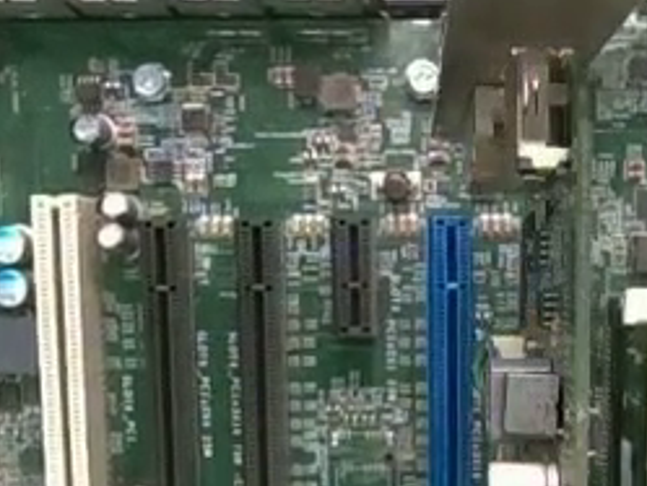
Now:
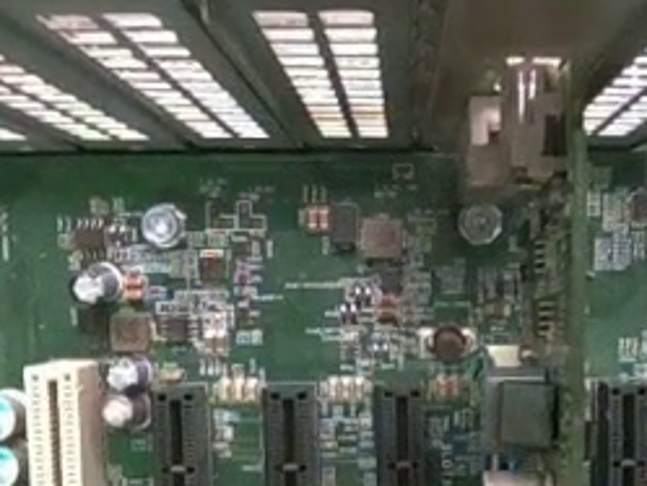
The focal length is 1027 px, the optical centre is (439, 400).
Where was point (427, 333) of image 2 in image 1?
[378, 177]
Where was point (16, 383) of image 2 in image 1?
[24, 216]
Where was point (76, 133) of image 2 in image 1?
out of view
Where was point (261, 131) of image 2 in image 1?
out of view
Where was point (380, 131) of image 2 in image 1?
out of view
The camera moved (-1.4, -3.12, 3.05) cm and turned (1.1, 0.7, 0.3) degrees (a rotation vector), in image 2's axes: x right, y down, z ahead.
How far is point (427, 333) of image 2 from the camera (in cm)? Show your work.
In image 1: (378, 177)
Lens distortion: small
Corrected for the turn = (378, 177) rotated by (-1.1, -0.7, -0.3) degrees = (365, 198)
Shift in y = 198 - 333 = -135 px
Pixels from centre = 198 - 400 = -202 px
Depth = (focal length * move down - pixels from centre * move ahead) / shift = (1027 * (-3.12) - (-202) * 3.05) / (-135) = (-3204.24 - (-616.1)) / (-135) = -2588.14 / (-135) = 19.2 cm
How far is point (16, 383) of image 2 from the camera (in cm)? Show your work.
In image 1: (24, 216)
Lens distortion: small
Corrected for the turn = (24, 216) rotated by (-1.1, -0.7, -0.3) degrees = (10, 238)
Shift in y = 238 - 383 = -145 px
Pixels from centre = 238 - 400 = -162 px
Depth = (focal length * move down - pixels from centre * move ahead) / shift = (1027 * (-3.12) - (-162) * 3.05) / (-145) = (-3204.24 - (-494.1)) / (-145) = -2710.14 / (-145) = 18.7 cm
